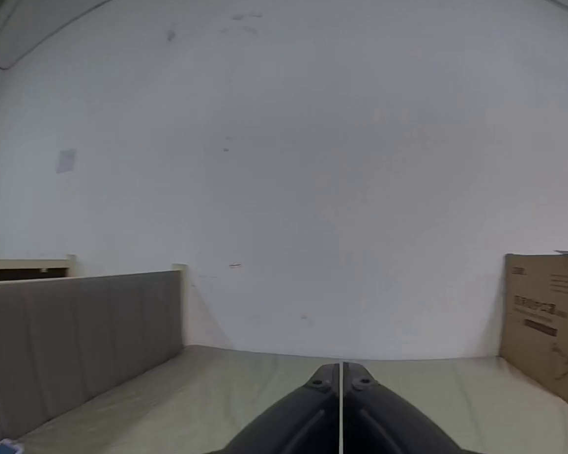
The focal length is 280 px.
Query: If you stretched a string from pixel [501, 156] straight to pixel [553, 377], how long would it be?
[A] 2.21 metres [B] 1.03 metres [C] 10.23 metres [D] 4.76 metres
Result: [B] 1.03 metres
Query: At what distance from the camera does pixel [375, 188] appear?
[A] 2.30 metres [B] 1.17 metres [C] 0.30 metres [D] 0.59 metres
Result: [B] 1.17 metres
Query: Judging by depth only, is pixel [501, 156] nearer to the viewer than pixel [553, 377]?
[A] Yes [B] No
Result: [B] No
